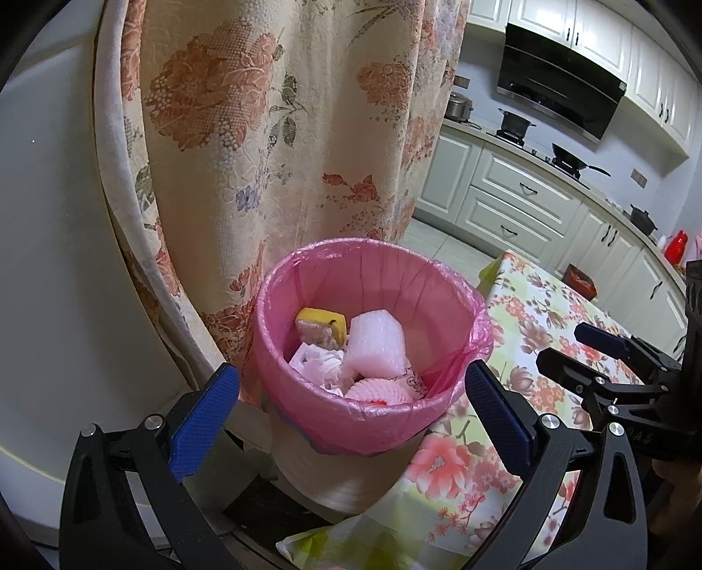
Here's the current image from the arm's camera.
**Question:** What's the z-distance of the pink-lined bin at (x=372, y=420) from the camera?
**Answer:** 181 mm

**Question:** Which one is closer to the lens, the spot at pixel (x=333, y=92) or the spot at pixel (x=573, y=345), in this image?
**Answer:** the spot at pixel (x=333, y=92)

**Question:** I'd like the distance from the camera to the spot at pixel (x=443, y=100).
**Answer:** 478 mm

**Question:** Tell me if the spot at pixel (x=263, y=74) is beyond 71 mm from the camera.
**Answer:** yes

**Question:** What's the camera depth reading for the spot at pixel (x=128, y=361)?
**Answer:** 156 mm

